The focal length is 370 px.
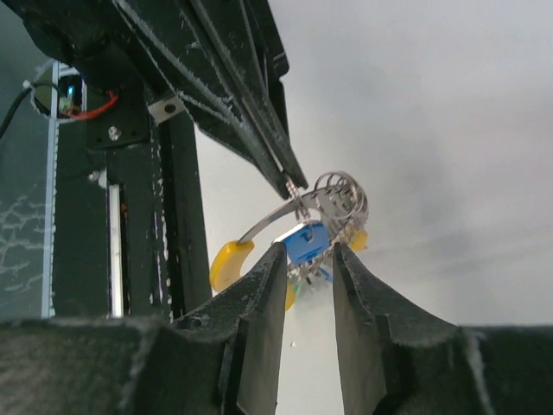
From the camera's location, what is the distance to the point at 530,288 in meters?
0.335

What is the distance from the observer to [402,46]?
0.445 meters

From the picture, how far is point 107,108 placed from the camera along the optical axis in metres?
0.452

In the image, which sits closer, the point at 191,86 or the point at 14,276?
the point at 191,86

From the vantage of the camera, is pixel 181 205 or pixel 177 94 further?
pixel 181 205

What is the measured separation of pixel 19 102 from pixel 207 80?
43.5cm

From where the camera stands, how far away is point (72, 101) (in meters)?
0.467

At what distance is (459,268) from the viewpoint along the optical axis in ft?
1.149

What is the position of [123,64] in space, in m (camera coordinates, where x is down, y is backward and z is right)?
(-0.160, -0.432, -0.170)

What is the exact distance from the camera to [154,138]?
1.447ft

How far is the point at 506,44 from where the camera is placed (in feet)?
1.402

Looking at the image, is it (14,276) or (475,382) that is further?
(14,276)

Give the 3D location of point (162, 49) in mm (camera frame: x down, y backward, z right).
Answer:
(-61, -147, -43)

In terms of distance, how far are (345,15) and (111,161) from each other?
0.337 meters

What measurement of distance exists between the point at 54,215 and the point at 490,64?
52.5 centimetres

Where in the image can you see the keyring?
(338,196)

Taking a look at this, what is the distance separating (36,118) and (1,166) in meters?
0.068

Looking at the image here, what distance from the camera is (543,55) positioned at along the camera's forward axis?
1.364ft
